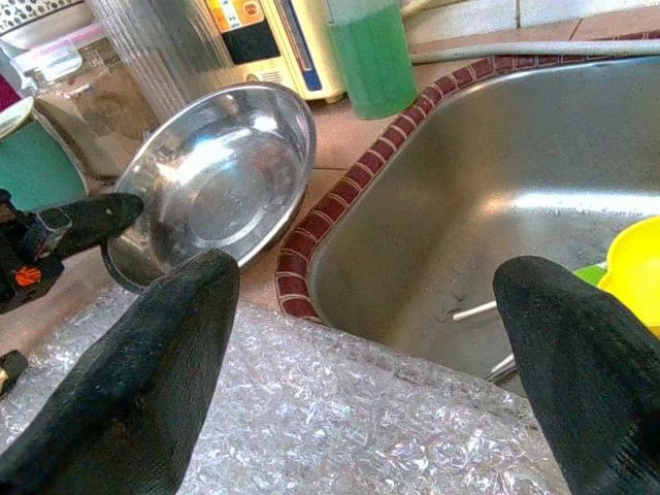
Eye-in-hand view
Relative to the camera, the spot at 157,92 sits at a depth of 39.8 centimeters.
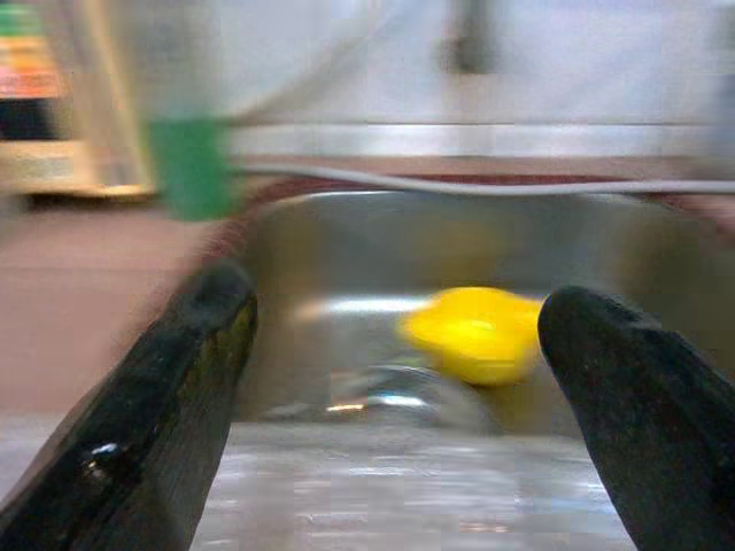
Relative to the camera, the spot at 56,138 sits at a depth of 35.1 centimeters.
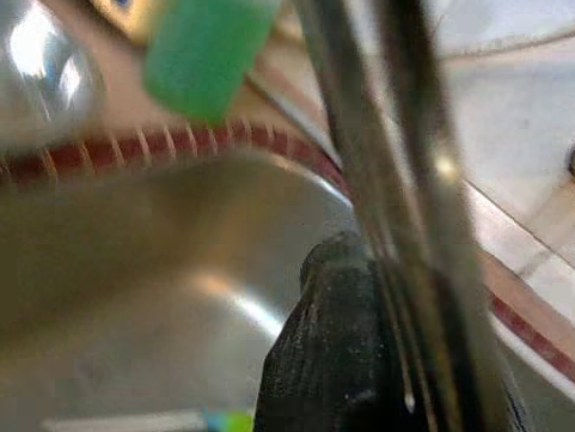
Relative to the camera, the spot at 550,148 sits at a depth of 35.8 centimeters.
